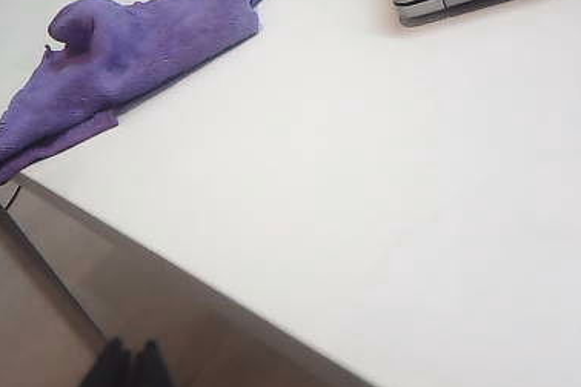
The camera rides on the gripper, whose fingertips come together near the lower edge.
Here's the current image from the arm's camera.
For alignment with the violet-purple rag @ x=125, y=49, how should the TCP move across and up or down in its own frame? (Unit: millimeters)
Shift 52mm to the left and 144mm down.
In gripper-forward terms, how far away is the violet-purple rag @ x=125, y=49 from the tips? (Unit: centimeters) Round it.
Roughly 37cm ahead of the tips.
